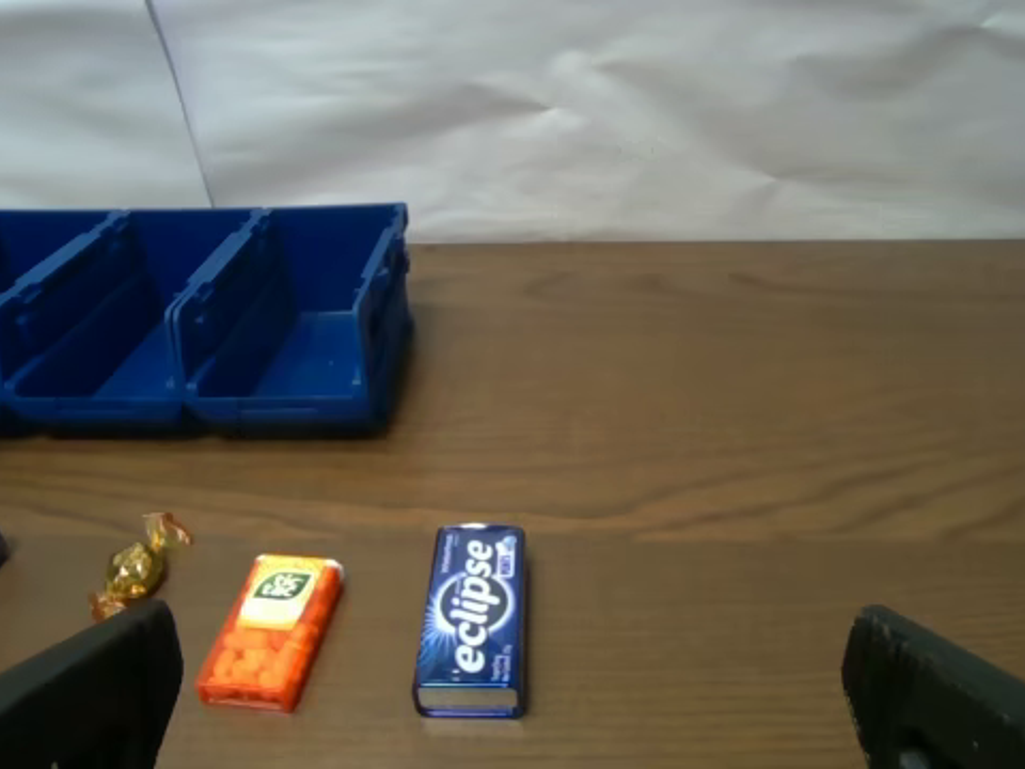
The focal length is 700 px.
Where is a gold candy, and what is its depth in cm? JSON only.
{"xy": [135, 569], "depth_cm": 30.7}
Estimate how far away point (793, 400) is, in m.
0.41
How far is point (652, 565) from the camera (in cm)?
31.6
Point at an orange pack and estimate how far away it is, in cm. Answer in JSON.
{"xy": [255, 671], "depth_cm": 26.1}
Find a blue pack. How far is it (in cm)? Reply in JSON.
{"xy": [468, 671], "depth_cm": 24.9}
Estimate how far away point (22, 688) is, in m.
0.07
